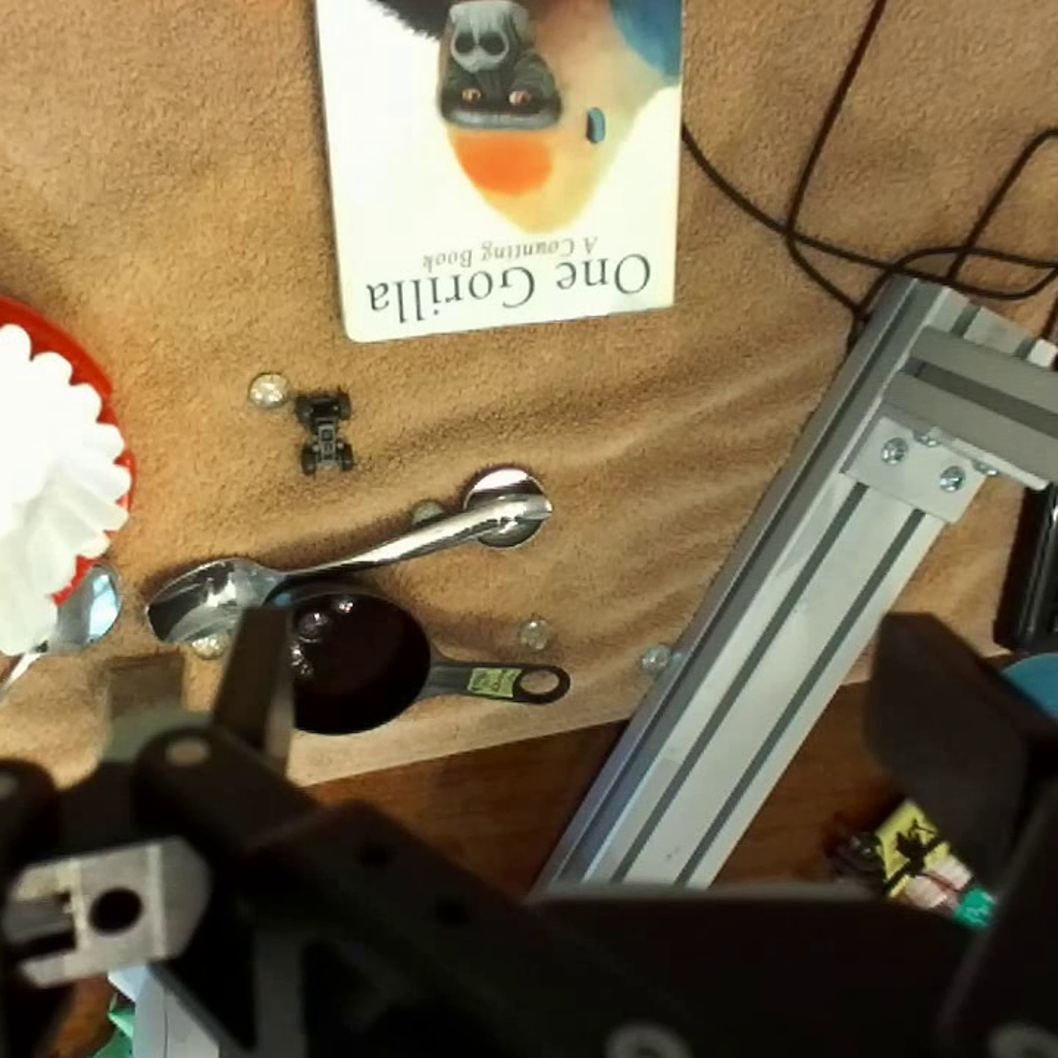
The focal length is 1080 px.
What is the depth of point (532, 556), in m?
0.57
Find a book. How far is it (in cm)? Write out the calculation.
Location: (498, 97)
Edge pixels: (331, 171), (678, 171)
Span in pixels = 678 - 331 = 347 px
Physical span ≈ 16.0 cm
Distance from the camera = focal length · physical span / span in pixels = 1080 · 16.0 / 347 = 49.8 cm
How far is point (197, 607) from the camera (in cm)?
52.7
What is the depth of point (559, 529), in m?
0.56
